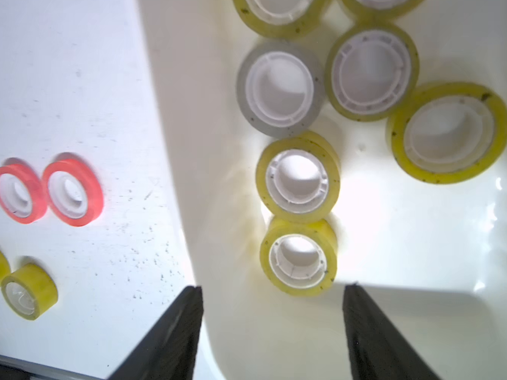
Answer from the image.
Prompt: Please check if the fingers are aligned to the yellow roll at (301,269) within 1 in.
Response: No.

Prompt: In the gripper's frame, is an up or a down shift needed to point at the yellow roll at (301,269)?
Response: Down.

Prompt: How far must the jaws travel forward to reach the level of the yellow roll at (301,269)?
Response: Approximately 2.2 in.

